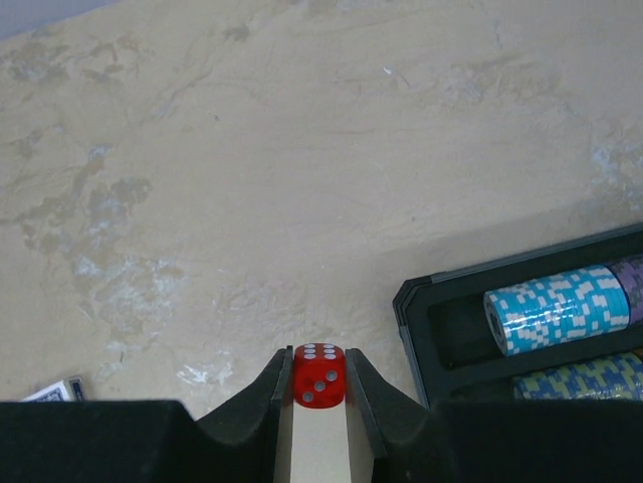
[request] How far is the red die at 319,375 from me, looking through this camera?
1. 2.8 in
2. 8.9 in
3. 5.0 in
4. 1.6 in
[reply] 3. 5.0 in
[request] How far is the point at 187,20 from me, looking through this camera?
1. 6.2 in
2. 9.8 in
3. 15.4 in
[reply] 3. 15.4 in
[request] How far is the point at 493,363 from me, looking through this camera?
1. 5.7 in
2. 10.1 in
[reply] 2. 10.1 in
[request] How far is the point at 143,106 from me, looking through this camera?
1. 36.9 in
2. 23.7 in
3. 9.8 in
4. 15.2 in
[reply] 4. 15.2 in
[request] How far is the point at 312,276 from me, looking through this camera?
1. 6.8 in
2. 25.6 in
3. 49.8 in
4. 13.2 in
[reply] 4. 13.2 in
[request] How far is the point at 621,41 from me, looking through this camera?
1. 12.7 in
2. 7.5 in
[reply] 1. 12.7 in
